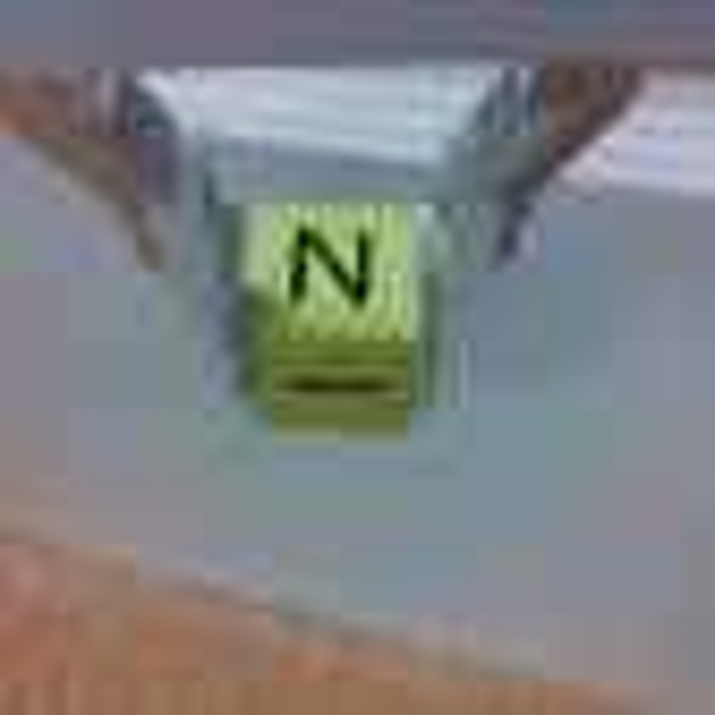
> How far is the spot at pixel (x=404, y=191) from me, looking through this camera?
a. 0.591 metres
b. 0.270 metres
b.
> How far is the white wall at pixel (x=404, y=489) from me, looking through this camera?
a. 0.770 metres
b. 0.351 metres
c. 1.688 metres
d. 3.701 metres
b.
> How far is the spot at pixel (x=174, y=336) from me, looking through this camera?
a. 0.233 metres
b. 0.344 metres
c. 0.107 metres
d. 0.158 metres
b.
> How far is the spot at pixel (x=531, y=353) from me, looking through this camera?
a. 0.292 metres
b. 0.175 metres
a.
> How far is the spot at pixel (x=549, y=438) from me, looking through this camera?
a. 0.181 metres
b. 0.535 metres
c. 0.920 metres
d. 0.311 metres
d.
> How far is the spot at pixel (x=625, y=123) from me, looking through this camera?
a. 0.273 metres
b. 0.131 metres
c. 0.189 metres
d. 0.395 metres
a.
